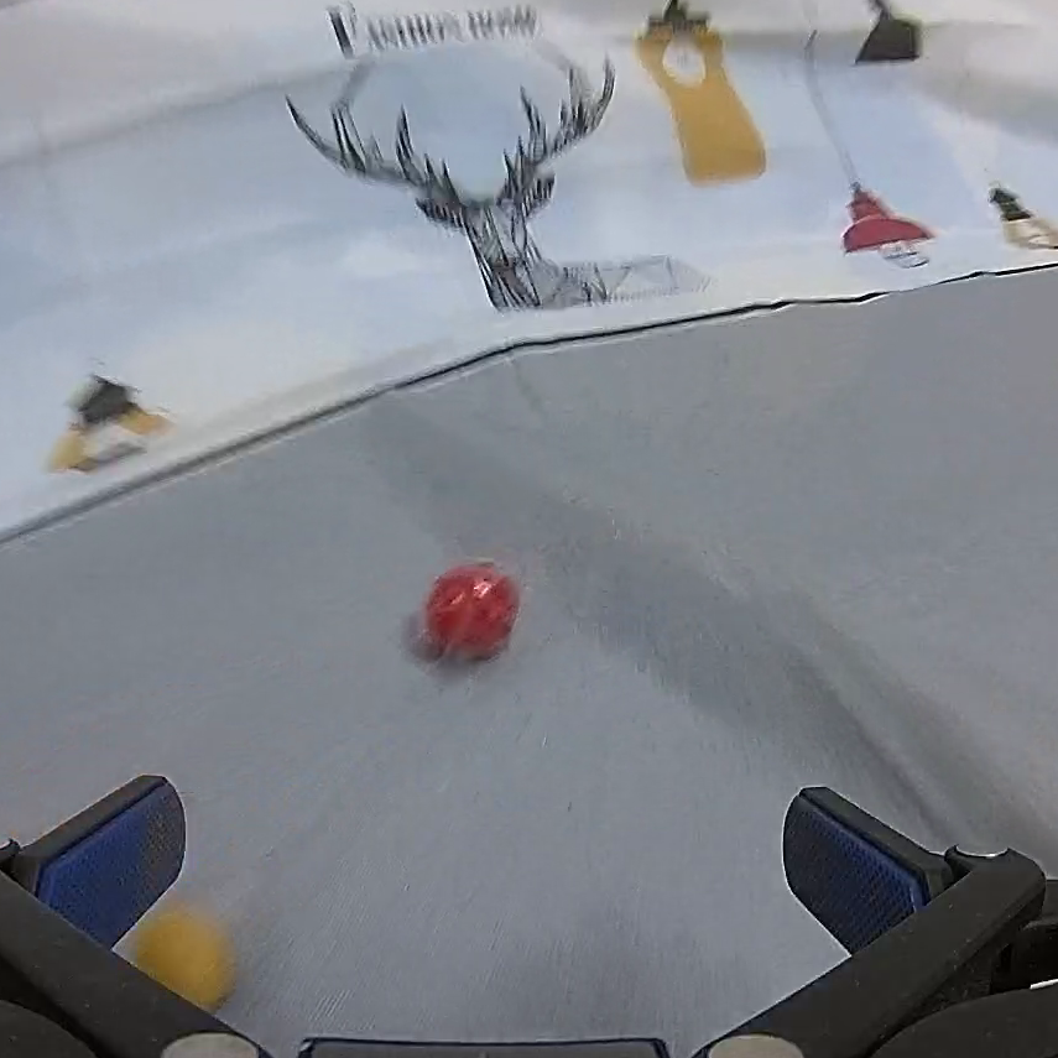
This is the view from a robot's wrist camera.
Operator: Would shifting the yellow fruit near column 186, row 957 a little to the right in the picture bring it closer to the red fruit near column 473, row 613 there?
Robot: yes
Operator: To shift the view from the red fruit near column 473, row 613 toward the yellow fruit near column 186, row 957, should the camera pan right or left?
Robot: left
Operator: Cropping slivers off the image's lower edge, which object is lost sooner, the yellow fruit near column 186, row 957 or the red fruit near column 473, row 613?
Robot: the yellow fruit
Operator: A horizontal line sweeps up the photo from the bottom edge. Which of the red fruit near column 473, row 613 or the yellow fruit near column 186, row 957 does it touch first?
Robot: the yellow fruit
